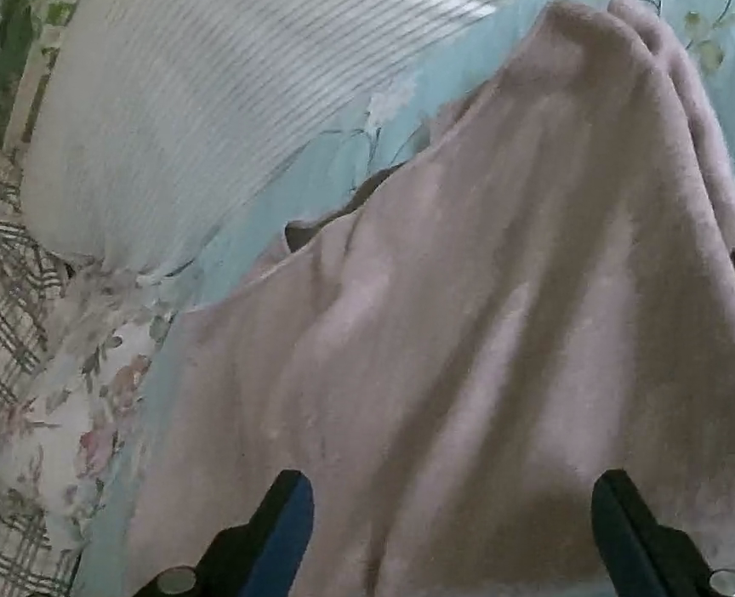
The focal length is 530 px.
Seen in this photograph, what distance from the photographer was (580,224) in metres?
0.188

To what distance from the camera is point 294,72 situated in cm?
49.2

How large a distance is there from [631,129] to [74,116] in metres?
0.657

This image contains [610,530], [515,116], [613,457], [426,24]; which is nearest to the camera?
[610,530]

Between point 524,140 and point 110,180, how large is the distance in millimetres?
583

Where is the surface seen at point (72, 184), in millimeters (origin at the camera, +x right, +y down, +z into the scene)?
(-428, -169, 661)

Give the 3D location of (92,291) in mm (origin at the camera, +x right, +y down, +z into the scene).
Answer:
(-472, -22, 813)

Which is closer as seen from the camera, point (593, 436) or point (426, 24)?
point (593, 436)

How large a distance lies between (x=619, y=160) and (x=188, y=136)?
512mm

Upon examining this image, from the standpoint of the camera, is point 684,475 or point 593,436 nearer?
point 684,475

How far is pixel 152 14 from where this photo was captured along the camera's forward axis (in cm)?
46.1

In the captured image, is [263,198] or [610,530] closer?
[610,530]

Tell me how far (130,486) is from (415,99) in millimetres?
505

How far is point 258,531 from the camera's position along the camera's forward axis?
9.0 cm

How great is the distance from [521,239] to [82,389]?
0.685 m

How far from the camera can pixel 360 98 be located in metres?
0.494

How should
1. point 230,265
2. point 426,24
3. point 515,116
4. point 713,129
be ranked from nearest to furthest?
point 713,129
point 515,116
point 426,24
point 230,265

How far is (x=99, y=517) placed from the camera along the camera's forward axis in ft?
1.936

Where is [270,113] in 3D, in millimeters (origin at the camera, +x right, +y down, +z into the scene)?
(-108, -196, 532)

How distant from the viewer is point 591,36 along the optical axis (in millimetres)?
223

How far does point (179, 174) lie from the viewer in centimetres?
61.4

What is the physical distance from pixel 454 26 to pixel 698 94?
30.3cm

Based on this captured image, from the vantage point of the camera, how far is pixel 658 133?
0.167m
